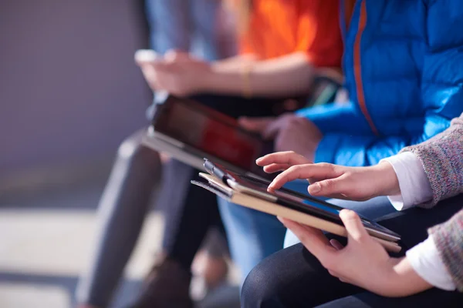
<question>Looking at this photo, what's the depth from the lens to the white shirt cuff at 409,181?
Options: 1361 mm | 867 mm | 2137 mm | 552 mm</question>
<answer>867 mm</answer>
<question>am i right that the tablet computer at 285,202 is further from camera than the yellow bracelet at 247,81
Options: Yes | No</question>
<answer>No</answer>
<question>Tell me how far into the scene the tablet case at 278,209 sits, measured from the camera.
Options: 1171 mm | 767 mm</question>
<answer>767 mm</answer>
